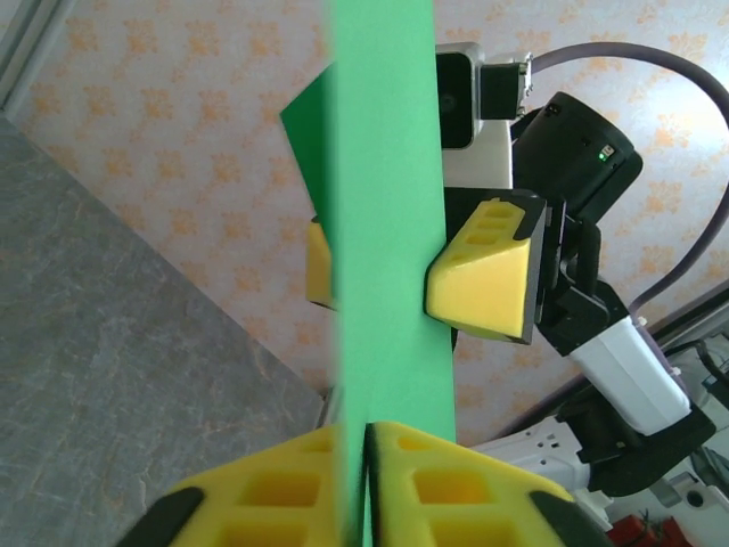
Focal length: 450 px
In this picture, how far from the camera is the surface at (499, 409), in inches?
About 31 inches.
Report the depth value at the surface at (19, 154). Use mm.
About 635 millimeters from the camera.
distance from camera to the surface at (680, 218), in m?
I'd say 0.64 meters.
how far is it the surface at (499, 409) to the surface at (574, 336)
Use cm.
Approximately 54 centimeters.
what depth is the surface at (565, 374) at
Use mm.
Somewhere near 754 millimeters.
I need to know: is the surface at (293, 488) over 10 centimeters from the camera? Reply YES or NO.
NO
